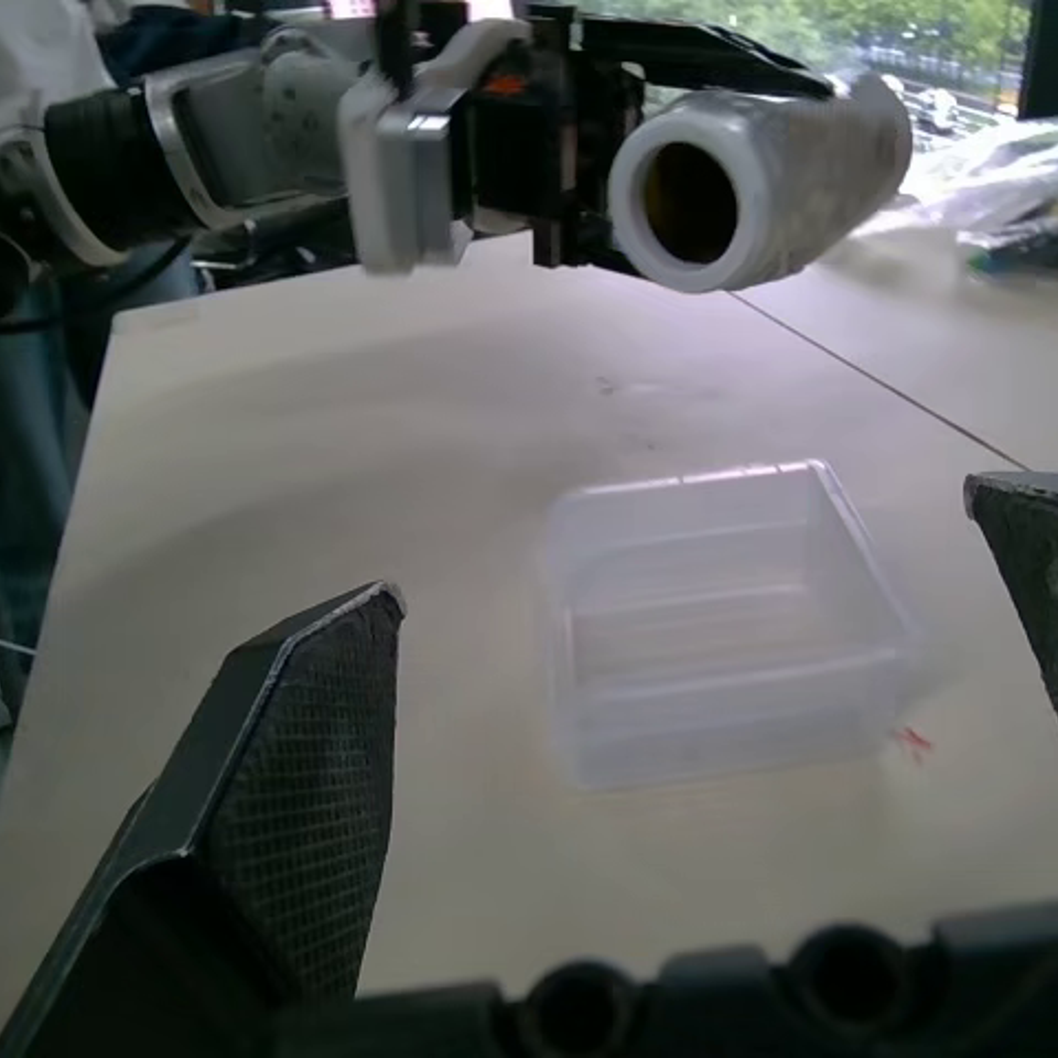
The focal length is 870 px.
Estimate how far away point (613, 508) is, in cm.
32.9
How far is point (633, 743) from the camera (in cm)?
24.3
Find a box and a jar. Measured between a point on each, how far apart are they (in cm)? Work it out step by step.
Box: pixel (724, 629), depth ≈ 28.9 cm
Jar: pixel (757, 179), depth ≈ 20.2 cm
Gap across the image ≈ 11.5 cm
Depth gap = 28.9 - 20.2 = 8.7 cm
Total distance = √(gap across the image² + depth gap²) = √(11.5² + 8.7²) = 14.4 cm
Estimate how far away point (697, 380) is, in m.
0.47
